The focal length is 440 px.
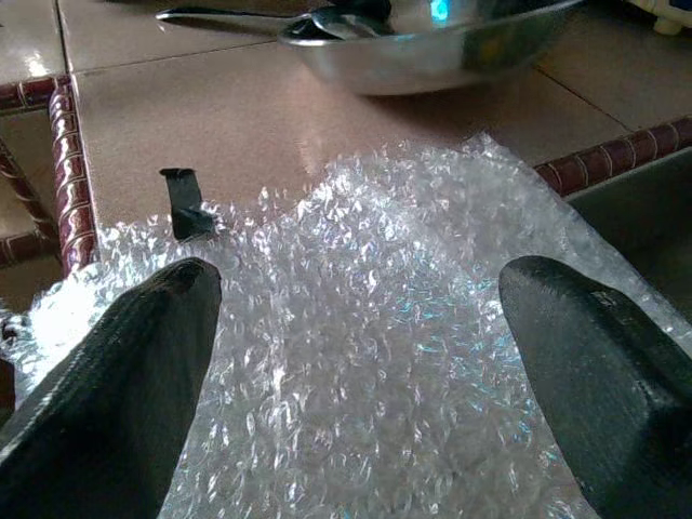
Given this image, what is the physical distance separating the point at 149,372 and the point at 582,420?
0.227 feet

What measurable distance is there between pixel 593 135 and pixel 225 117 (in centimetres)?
21.4

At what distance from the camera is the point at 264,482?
107 mm

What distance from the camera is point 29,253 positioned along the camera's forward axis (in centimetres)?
33.9

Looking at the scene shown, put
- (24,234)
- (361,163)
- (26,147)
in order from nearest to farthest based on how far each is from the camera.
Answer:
(361,163) → (26,147) → (24,234)

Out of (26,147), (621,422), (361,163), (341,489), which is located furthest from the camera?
(26,147)

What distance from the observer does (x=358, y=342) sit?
0.13 m

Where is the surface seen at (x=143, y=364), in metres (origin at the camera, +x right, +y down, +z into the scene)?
(-0.029, 0.016, 0.063)

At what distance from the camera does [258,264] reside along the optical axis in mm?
155

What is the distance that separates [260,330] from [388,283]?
45 mm

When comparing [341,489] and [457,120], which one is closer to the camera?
[341,489]

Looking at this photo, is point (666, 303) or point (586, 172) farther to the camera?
point (586, 172)

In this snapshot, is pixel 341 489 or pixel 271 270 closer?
pixel 341 489

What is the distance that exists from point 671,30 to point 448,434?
0.38m

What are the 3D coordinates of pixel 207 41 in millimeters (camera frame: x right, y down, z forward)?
(-98, -152, 311)

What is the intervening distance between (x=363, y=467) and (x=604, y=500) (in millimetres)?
58

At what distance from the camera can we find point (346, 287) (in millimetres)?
146

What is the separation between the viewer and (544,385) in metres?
0.08

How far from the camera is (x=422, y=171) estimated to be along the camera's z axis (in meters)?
0.17

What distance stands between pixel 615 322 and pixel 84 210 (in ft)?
0.69

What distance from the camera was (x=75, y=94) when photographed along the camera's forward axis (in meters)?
0.26

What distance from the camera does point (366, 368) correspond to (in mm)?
127

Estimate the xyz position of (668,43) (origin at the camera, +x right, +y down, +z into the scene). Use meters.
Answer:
(0.251, -0.160, 0.329)
